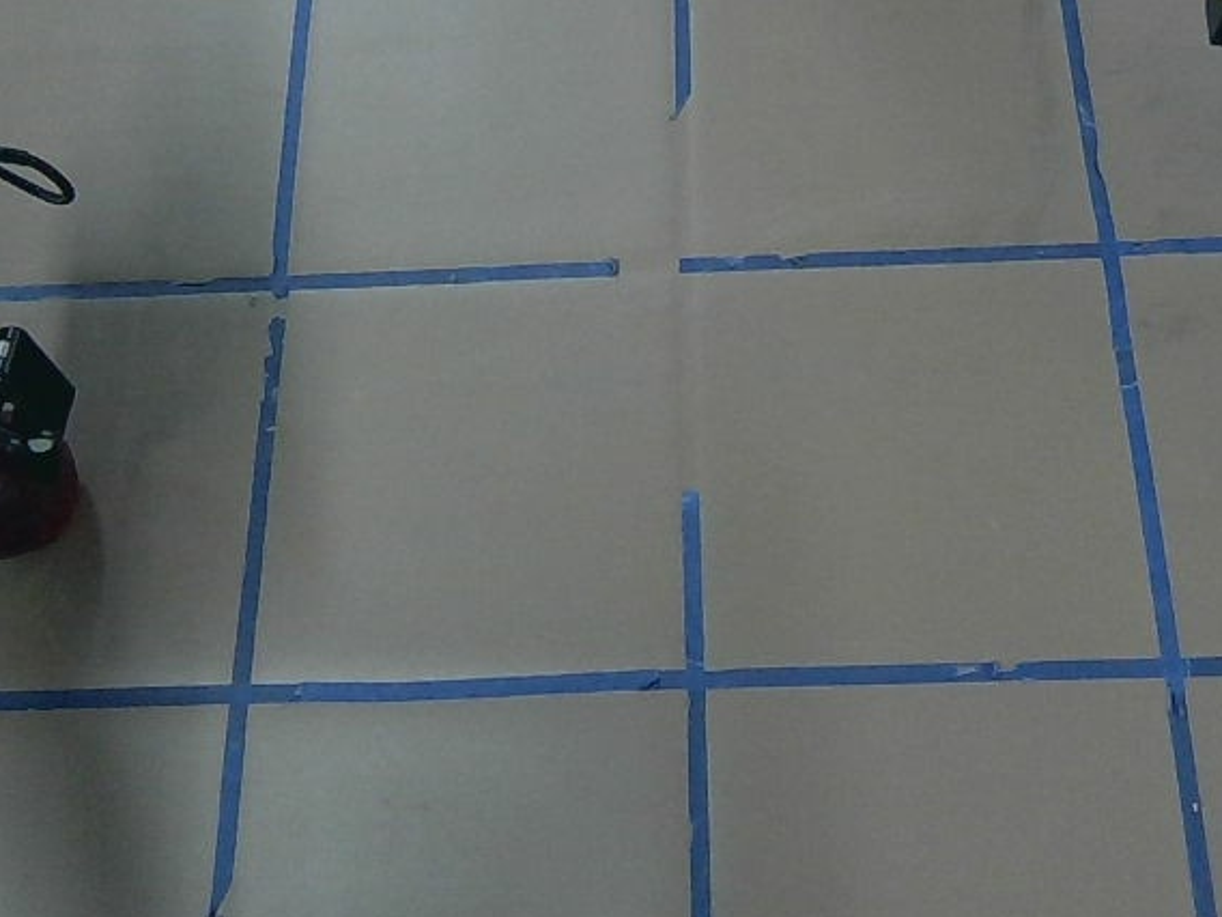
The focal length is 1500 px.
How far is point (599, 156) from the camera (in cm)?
91.6
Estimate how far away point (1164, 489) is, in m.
0.81
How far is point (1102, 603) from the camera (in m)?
0.79
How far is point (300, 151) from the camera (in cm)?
93.6
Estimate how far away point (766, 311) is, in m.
0.87
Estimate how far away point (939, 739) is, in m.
0.77
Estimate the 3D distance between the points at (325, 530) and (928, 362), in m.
0.35
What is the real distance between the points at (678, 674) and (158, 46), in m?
0.52
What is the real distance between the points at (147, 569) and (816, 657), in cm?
36.9
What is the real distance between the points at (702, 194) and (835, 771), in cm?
33.9
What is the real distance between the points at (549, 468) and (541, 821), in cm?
18.6
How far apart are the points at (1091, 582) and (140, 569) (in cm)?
51.6
